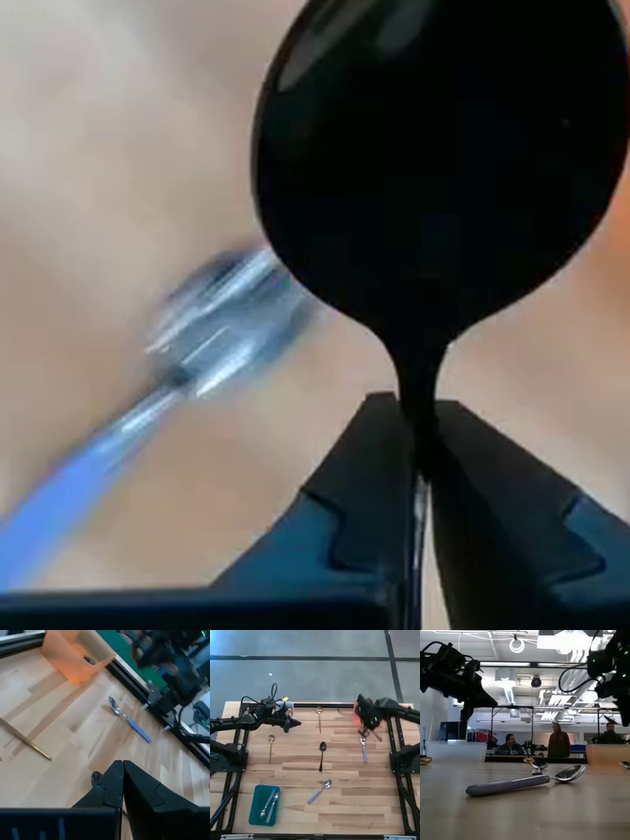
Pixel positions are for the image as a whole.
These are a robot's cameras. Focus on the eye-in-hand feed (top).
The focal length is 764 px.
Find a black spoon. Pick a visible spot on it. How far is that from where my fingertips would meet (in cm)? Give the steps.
Where the fingertips would meet: pixel (435, 429), depth ≈ 10.9 cm
Black spoon: pixel (441, 99), depth ≈ 8.7 cm
Ahead = object depth - fingertip depth = 8.7 - 10.9 = -2.2 cm
Right of the fingertips ≈ -0.1 cm
Down from the fingertips ≈ -4.1 cm
Total distance = √(ahead² + right² + down²) = √((-2.2)² + (-0.1)² + (-4.1)²) = 4.7 cm
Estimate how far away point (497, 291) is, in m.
0.096
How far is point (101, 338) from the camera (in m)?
0.213
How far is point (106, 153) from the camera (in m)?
0.202
